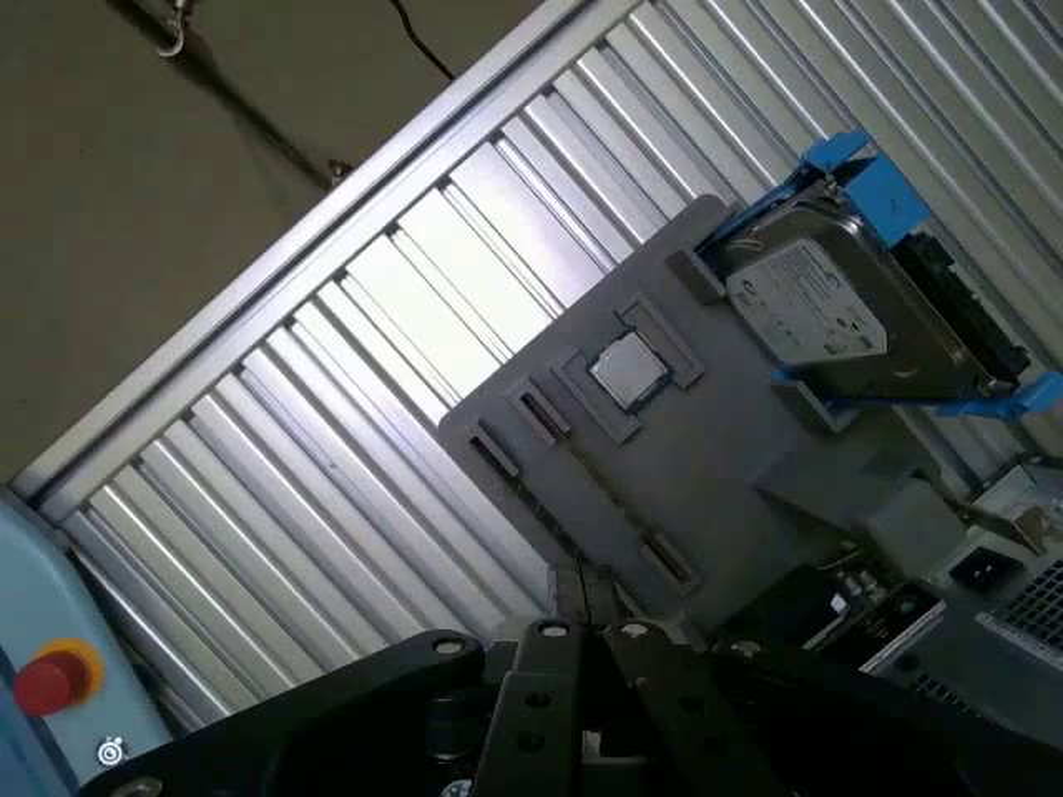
**Question:** In a Ken Burns effect going from the square silver processor to the red button seen at (53,681), does the view drift left or right?
**Answer:** left

**Question:** A lid slides in horizontally and hides the square silver processor only after hiding the red button seen at (53,681). From which side of the image does it enter: right or left?
**Answer:** left

**Question:** Cropping away the upper part of the picture bit by bit, which of the square silver processor or the red button seen at (53,681) is the last to remain?
**Answer:** the red button

